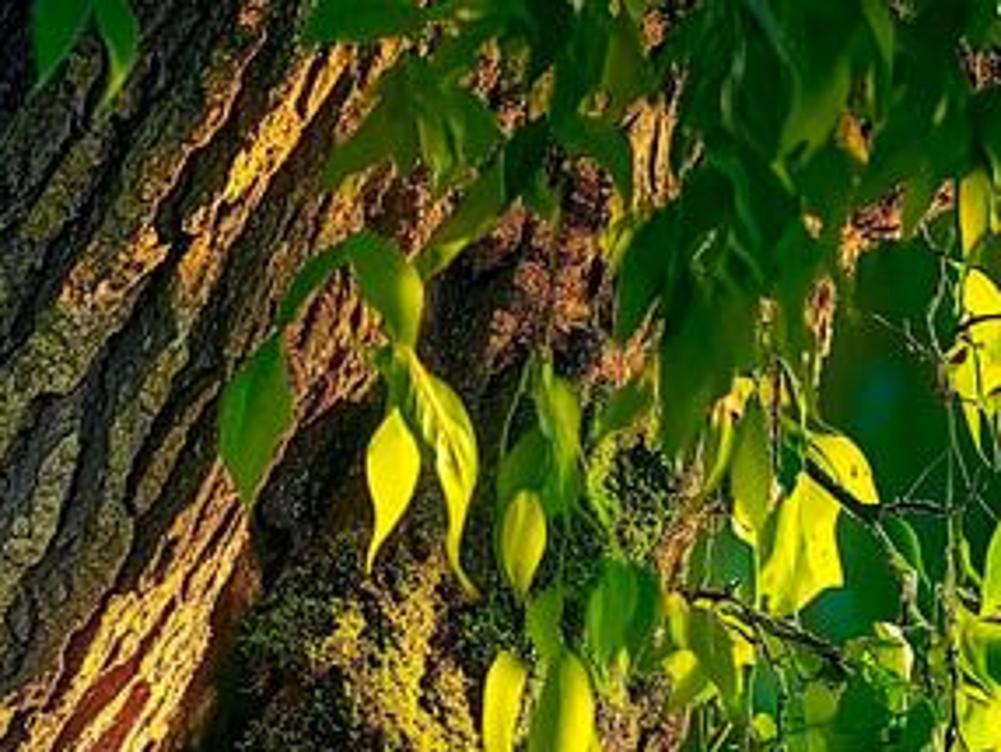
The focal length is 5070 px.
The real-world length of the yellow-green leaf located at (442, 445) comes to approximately 0.3 feet.
